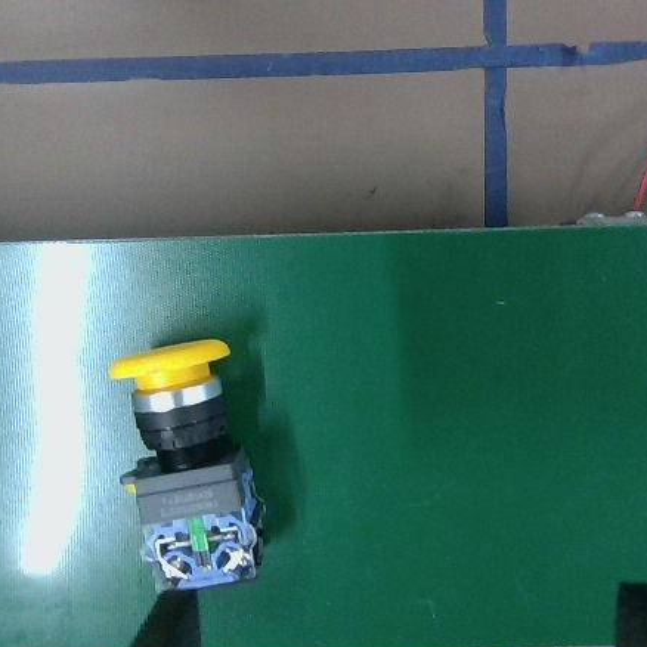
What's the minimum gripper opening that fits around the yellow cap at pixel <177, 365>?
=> 0.014 meters
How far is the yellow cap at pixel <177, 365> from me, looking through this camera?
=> 0.219 meters
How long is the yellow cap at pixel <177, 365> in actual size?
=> 0.035 meters
